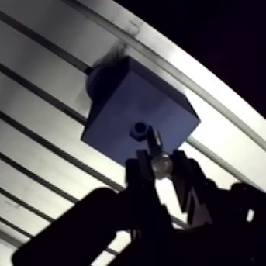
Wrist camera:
From where the picture was taken, the metal bolt at x=159, y=159 is about 17.5 cm away.
The straight-line distance between the blue block at x=141, y=112 and the metal bolt at x=159, y=159 is 7.6 cm.
The range from the camera to the blue block at x=141, y=112 is 24.3 cm.
The spot at x=93, y=93 has a depth from the camera of 29.6 cm.
The scene depth at the spot at x=201, y=126 is 32.6 cm.
As the crow flies, the spot at x=7, y=45 to the spot at x=201, y=126 is 22.8 cm.
The camera is separated from the spot at x=7, y=45 by 28.4 cm.
